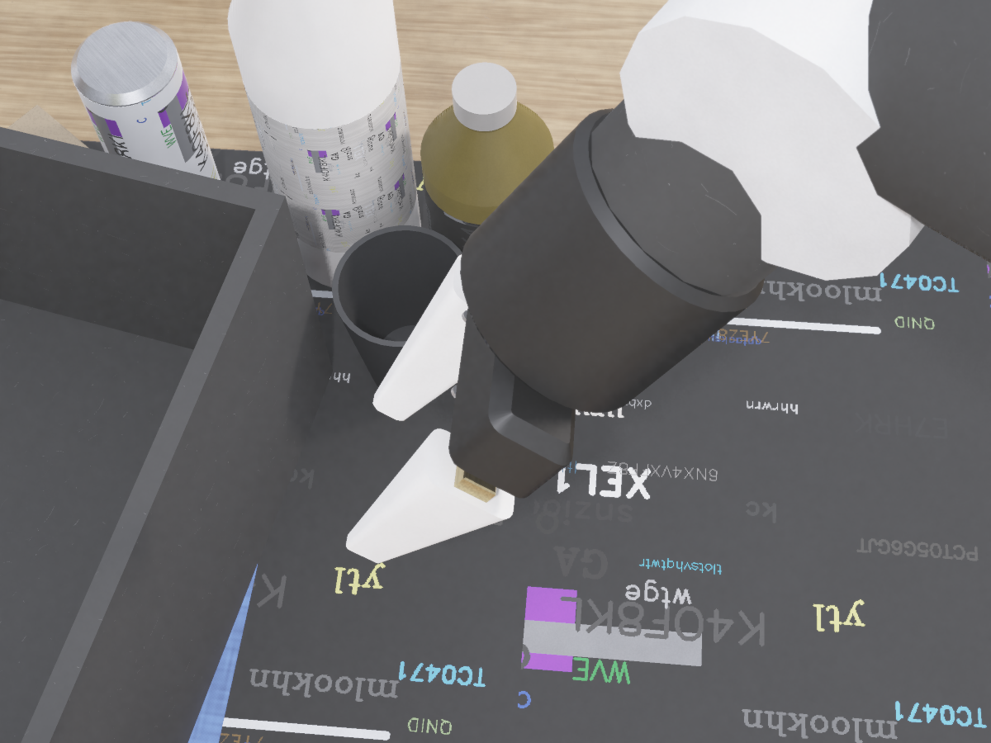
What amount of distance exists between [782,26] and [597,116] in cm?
10.0

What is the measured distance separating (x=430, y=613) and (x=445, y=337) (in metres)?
0.26

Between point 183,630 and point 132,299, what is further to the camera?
point 132,299

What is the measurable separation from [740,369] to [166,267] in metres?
0.31

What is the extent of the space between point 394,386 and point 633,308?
151mm

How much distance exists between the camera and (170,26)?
1778 millimetres

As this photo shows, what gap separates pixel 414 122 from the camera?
67.08 inches

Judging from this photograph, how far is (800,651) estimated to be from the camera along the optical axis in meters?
0.71

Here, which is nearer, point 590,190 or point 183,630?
point 590,190

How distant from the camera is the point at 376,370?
746 mm

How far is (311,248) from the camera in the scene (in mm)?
782

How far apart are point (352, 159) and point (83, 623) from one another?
265mm

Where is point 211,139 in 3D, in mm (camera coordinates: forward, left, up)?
(1700, 332, 272)

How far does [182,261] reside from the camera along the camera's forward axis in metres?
0.70

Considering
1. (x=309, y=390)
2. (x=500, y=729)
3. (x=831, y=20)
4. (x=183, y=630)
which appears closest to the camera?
(x=831, y=20)

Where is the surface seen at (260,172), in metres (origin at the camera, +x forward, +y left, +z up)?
(0.850, 0.137, 0.117)

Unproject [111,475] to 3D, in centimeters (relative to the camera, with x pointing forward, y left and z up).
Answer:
(76.2, 20.1, -5.4)

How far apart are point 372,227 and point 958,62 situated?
19.27 inches

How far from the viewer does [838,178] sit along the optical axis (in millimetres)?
344

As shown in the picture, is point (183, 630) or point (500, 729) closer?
point (183, 630)

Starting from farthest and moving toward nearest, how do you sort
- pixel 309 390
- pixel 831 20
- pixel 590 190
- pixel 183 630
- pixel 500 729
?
pixel 309 390, pixel 500 729, pixel 183 630, pixel 590 190, pixel 831 20

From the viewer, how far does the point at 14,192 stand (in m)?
0.69

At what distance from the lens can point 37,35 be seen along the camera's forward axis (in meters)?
1.78
